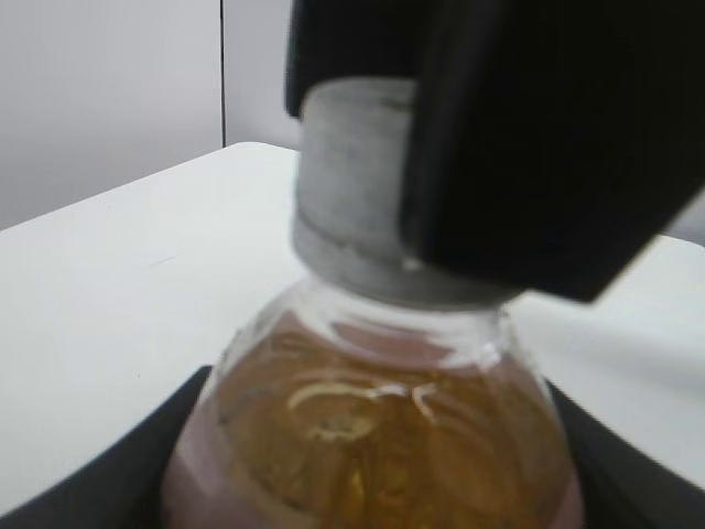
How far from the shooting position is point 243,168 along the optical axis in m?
0.54

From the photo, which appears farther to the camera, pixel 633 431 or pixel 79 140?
pixel 79 140

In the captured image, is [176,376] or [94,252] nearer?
[176,376]

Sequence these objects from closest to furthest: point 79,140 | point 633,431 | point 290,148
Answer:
point 633,431
point 79,140
point 290,148

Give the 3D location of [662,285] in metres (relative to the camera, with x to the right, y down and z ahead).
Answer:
(0.231, 0.029, 0.407)

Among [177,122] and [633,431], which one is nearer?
[633,431]

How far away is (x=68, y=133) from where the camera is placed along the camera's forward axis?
0.51 meters

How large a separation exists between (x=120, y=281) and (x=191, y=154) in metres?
0.33

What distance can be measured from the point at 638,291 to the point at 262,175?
33.9 centimetres

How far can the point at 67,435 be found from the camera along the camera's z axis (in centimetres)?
23.5

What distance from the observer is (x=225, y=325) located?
314 mm

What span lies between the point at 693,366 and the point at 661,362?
0.060 feet

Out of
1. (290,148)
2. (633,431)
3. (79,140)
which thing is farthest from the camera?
(290,148)

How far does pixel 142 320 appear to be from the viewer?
311 mm

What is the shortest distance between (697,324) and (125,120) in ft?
1.73

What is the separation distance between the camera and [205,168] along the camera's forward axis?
0.53 meters

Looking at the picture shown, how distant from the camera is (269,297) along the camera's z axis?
0.34 meters

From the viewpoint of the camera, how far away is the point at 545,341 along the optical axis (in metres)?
0.33

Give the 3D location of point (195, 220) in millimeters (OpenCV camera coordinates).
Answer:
(-124, -20, 429)

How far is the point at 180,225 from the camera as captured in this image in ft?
1.38

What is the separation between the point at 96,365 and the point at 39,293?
3.20 inches

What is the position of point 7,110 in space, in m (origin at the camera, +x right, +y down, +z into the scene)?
(-0.289, -0.114, 0.457)

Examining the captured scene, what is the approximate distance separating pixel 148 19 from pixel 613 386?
1.689 ft
